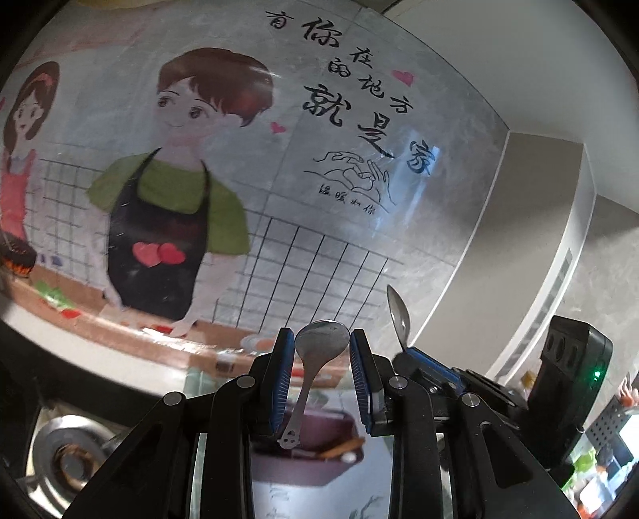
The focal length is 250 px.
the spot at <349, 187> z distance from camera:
34 cm
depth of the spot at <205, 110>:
24 cm
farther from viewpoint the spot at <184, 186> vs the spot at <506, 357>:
The spot at <506, 357>
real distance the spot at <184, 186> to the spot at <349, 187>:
23 cm
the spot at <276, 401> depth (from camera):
7 cm
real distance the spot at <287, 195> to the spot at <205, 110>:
16 cm
